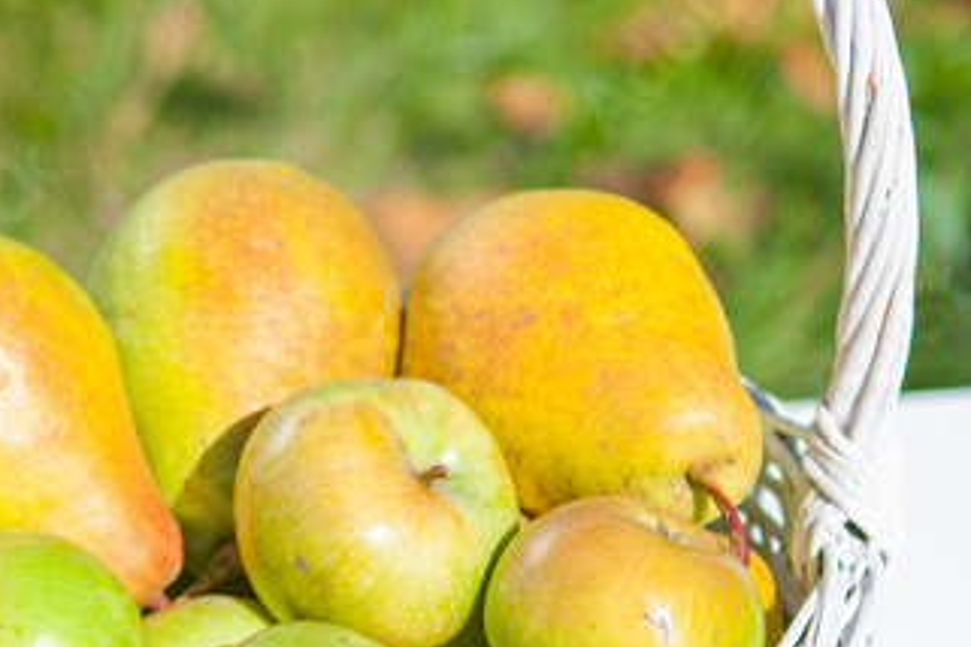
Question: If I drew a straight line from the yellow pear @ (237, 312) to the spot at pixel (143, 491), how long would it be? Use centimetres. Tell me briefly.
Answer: About 5.2 centimetres, straight-line.

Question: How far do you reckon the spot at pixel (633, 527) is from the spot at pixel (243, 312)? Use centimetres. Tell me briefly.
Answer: 12.9 centimetres or so.

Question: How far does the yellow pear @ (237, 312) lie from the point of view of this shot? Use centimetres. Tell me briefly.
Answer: Depth: 71.2 centimetres.

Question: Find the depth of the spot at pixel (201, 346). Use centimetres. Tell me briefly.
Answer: It's roughly 71.4 centimetres from the lens.

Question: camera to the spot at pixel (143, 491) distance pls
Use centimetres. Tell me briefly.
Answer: Close to 70.6 centimetres.

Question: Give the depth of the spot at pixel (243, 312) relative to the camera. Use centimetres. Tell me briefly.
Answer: Estimated at 71.2 centimetres.

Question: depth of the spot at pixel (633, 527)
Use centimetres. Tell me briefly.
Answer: Its depth is about 64.2 centimetres.

